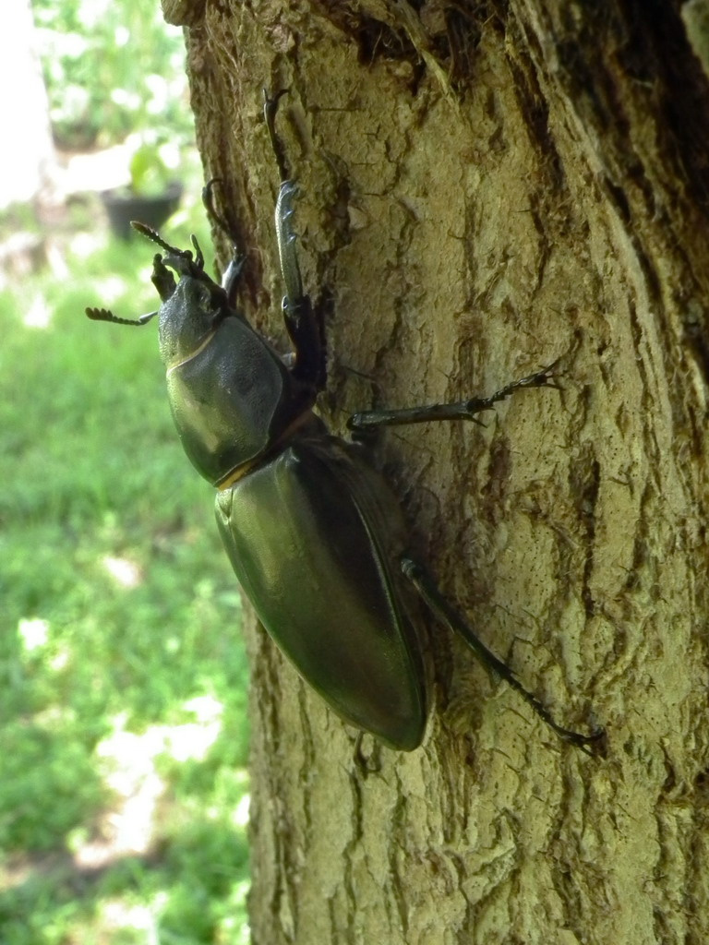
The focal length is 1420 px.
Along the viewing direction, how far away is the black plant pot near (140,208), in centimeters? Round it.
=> 469
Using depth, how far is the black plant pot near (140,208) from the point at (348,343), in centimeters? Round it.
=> 363
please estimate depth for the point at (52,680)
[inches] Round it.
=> 92
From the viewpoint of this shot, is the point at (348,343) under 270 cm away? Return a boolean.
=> True
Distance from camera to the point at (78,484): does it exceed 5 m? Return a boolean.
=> False
